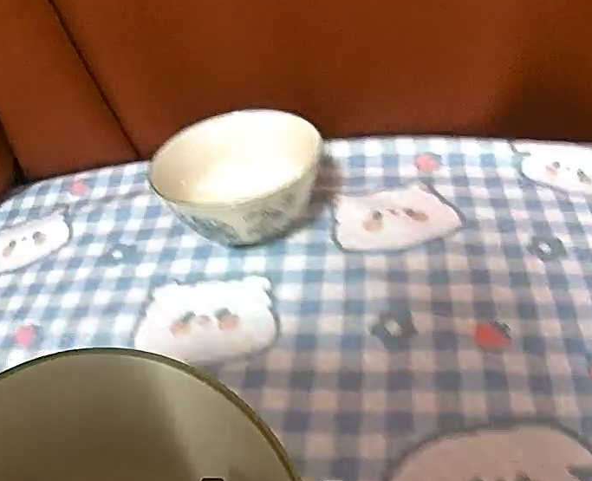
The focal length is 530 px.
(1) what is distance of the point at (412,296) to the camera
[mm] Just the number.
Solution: 353
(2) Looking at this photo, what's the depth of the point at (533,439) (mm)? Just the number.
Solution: 264
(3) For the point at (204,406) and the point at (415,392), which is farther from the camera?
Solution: point at (415,392)
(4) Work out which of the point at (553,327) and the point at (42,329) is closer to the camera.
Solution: point at (553,327)
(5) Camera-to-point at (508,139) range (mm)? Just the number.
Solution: 472
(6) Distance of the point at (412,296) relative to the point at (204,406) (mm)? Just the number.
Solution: 257
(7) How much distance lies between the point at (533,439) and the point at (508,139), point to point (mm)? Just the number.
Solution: 300
